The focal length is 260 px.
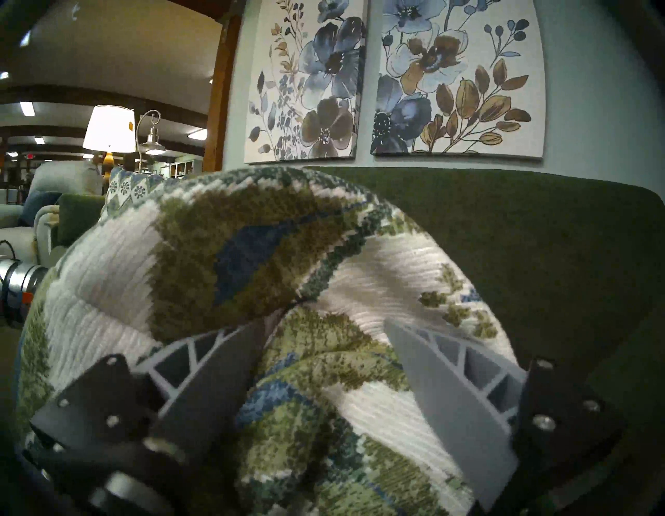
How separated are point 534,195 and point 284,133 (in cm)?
119.8

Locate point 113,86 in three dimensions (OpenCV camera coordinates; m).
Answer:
(-3.215, -2.536, 2.951)

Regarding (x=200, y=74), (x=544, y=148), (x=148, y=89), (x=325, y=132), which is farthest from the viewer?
(x=148, y=89)

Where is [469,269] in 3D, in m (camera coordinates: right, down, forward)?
(0.269, 0.026, 0.463)

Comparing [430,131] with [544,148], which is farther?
[430,131]

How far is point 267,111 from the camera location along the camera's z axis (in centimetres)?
137.0

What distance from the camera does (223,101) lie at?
166.5 centimetres

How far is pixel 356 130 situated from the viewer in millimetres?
1056

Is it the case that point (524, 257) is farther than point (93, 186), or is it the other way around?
point (93, 186)

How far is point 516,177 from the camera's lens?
0.472 meters

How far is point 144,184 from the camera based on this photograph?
103.9 cm

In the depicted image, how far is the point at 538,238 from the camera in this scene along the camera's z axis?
1.356 ft

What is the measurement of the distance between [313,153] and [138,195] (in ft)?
2.693

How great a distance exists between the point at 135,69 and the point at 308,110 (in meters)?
3.205

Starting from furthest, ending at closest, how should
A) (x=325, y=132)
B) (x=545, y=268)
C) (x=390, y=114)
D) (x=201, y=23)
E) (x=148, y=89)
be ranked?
(x=148, y=89) → (x=201, y=23) → (x=325, y=132) → (x=390, y=114) → (x=545, y=268)

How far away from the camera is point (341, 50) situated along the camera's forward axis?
1.038 meters

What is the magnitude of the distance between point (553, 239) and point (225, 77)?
2.079m

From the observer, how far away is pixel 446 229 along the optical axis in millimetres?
508

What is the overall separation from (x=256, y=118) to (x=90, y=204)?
40.00 inches

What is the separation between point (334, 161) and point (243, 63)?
113.8 centimetres

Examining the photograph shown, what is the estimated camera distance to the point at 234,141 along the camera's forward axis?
5.466 ft

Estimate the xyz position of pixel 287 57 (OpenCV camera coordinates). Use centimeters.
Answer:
(-21.7, -107.1, 123.9)
